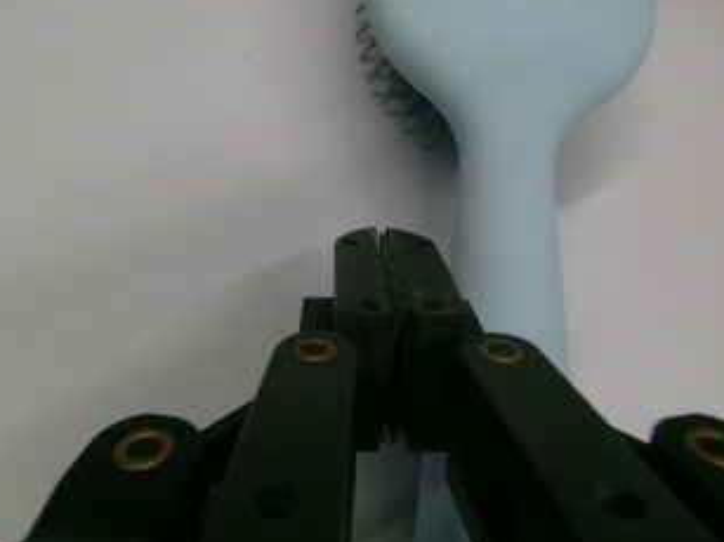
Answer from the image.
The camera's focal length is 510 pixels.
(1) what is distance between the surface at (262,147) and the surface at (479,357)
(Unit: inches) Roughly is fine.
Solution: 4 inches.
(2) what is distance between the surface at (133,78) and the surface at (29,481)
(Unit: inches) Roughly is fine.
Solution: 4 inches.
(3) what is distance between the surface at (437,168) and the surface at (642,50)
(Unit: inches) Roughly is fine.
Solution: 2 inches.
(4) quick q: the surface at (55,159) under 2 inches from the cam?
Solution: No.
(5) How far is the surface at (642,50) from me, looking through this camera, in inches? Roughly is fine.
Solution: 5 inches.
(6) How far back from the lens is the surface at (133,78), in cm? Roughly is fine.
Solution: 14 centimetres.
